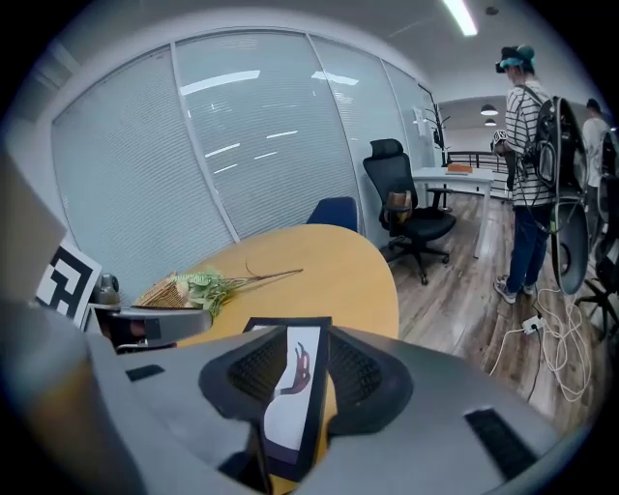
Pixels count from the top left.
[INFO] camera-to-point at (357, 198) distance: 1.216 metres
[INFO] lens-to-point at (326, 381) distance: 0.132 metres
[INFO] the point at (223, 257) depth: 0.669 metres
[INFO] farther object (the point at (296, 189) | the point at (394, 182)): the point at (394, 182)
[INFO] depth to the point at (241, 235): 0.855 metres
